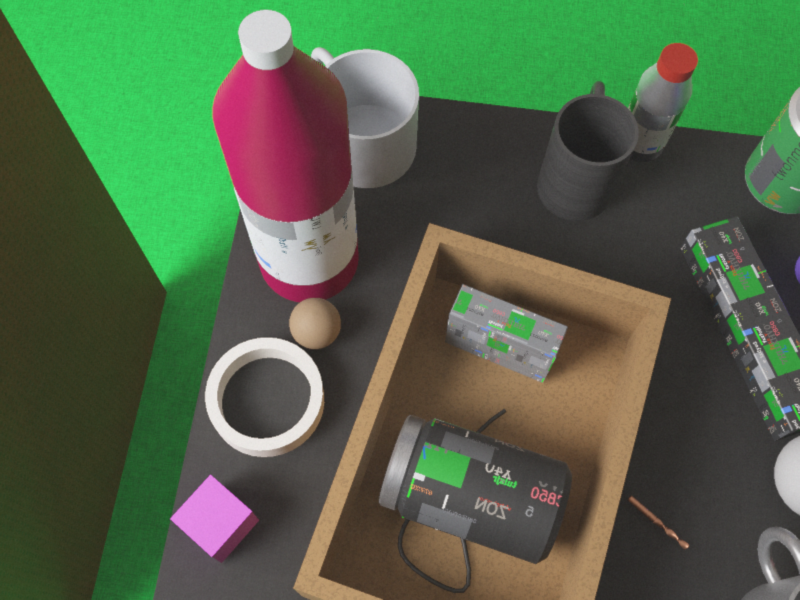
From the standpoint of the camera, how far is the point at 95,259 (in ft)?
3.87

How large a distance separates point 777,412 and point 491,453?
0.25 meters

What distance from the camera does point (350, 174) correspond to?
67.1 cm

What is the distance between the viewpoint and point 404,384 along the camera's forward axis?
2.543 feet

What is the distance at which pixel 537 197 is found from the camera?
846mm

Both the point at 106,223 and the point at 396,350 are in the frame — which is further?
the point at 106,223

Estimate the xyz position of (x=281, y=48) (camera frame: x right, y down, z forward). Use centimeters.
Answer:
(-6.8, -14.4, 53.0)

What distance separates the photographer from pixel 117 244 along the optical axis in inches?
49.30

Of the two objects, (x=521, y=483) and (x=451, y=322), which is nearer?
(x=521, y=483)

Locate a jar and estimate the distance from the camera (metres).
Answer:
[477,488], 0.662 metres

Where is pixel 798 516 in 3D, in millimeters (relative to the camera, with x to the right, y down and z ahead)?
(318, 173, 740)

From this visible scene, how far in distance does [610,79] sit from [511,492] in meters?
1.18

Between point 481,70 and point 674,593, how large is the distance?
1.16 m

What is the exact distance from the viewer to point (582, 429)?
30.00 inches

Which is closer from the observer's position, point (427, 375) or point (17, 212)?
point (427, 375)

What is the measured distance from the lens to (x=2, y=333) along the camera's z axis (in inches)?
37.44

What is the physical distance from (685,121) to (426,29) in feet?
1.63

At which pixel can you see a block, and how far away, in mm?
(215,519), 693 mm

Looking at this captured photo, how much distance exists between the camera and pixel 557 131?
0.76 meters
